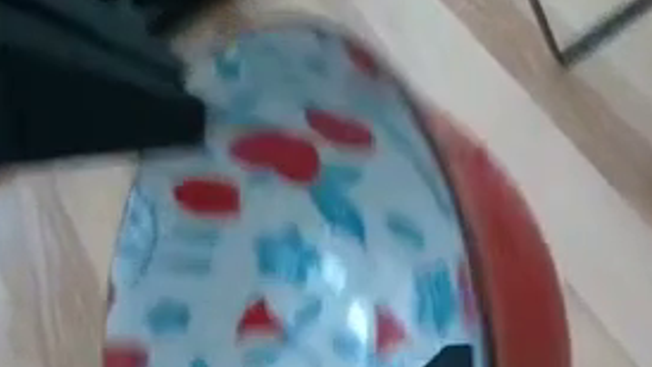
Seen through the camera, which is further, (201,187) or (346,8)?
(346,8)

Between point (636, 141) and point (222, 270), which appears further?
point (636, 141)

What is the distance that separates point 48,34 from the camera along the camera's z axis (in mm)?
162

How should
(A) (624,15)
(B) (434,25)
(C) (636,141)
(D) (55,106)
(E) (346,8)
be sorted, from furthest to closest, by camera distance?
(E) (346,8) > (B) (434,25) > (A) (624,15) > (C) (636,141) > (D) (55,106)

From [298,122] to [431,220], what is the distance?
0.112 ft

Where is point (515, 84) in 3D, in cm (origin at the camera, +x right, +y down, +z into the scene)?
(10.2, -5.4, 41.0)

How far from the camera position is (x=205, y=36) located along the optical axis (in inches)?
22.60

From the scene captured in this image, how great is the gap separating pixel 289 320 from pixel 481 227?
72 millimetres

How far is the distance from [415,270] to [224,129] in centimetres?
5.0

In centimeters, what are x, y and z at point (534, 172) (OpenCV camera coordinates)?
(10.3, -0.6, 37.3)

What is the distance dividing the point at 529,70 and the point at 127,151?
0.956 ft

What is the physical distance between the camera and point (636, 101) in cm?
36.5

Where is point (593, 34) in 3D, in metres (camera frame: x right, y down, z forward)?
(0.143, -0.081, 0.401)

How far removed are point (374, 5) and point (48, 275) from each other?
263 mm

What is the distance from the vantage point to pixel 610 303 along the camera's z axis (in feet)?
1.043

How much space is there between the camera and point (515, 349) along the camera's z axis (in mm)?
97

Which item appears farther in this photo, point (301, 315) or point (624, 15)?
point (624, 15)

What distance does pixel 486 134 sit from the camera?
402 mm

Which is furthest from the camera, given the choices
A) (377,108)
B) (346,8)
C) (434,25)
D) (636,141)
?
(346,8)

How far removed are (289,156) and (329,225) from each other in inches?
0.63

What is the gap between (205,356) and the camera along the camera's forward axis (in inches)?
6.50

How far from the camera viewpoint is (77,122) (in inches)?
6.48

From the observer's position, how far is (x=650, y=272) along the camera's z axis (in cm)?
31.5
